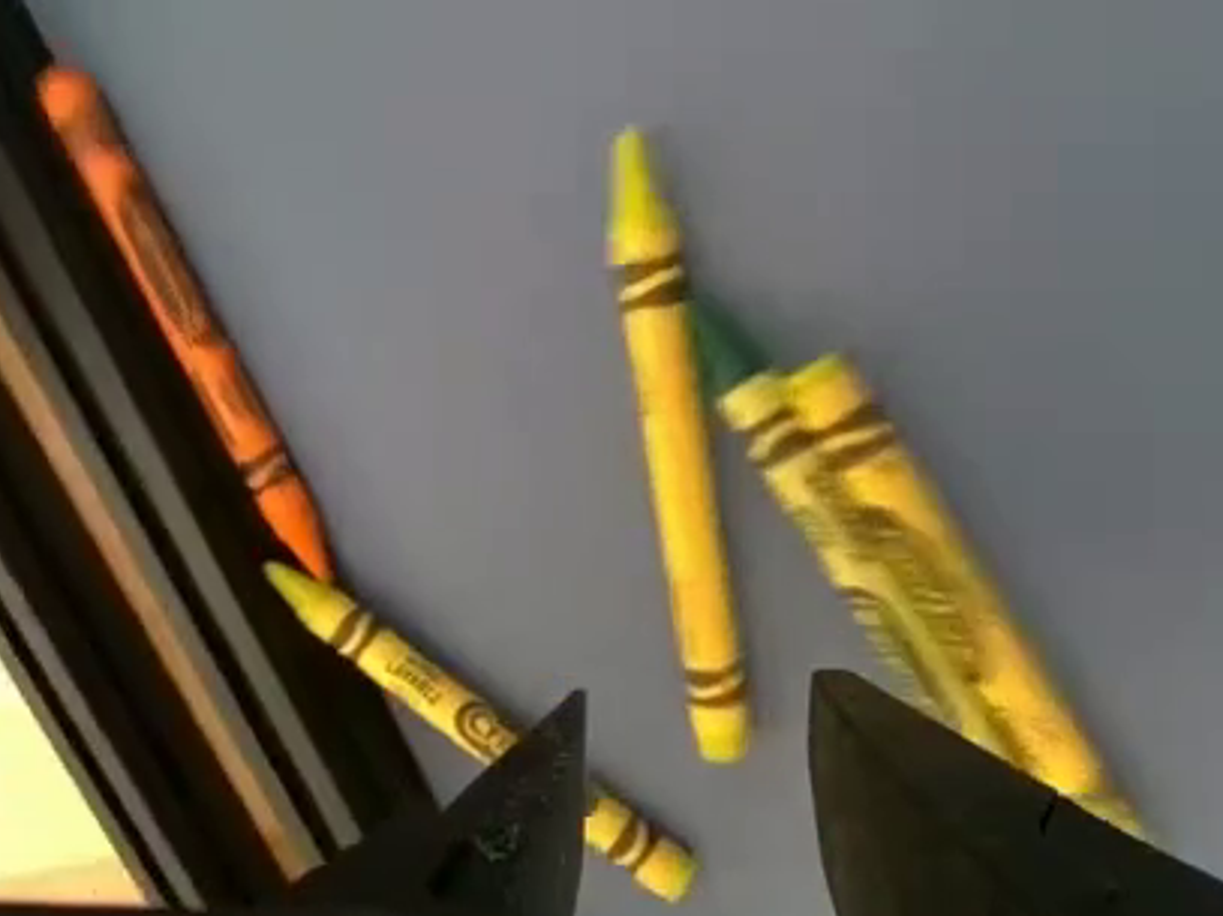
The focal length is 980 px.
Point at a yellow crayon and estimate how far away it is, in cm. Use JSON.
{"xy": [647, 256], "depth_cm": 13.5}
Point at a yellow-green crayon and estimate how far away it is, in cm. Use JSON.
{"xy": [881, 476], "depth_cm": 13.2}
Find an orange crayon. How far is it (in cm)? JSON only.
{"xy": [67, 88], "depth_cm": 16.3}
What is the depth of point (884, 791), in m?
0.080
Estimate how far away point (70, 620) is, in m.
0.207
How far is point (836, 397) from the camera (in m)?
0.131
